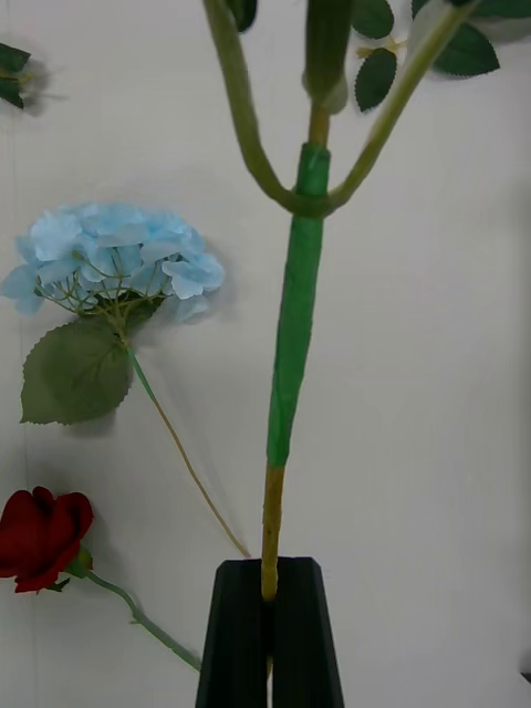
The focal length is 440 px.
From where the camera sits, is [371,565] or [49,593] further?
[49,593]

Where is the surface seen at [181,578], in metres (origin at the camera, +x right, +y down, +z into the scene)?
(-0.066, 0.189, 0.366)

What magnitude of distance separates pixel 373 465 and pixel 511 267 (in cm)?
17.8

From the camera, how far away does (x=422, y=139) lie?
12.89 inches

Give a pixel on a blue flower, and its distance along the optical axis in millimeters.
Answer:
(111, 259), 309 millimeters

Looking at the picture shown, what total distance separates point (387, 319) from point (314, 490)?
0.145 metres

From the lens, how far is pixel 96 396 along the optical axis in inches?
14.68

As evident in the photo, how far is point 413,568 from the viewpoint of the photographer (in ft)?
1.072

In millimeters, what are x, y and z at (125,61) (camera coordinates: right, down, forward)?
(-119, -260, 380)

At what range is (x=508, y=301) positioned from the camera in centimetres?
31.4

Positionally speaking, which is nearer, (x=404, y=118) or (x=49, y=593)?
(x=404, y=118)

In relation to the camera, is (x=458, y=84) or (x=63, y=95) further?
(x=63, y=95)

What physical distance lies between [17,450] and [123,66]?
36.1 cm

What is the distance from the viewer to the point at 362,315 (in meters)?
0.336

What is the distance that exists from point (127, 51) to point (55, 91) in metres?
0.077

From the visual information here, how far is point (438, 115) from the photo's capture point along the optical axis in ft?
1.066

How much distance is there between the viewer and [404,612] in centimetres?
32.8

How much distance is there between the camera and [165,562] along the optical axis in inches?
14.55
